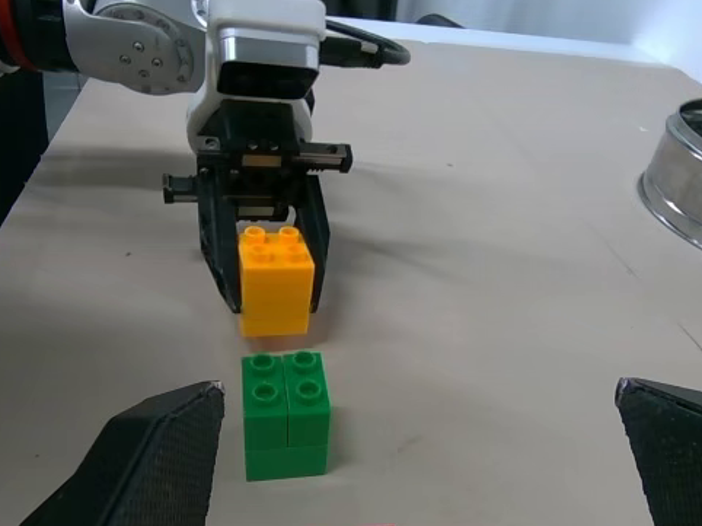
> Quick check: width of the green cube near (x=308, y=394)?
roughly 1.5 cm
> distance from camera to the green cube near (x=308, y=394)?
roughly 21.3 cm
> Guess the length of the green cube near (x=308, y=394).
roughly 3.6 cm
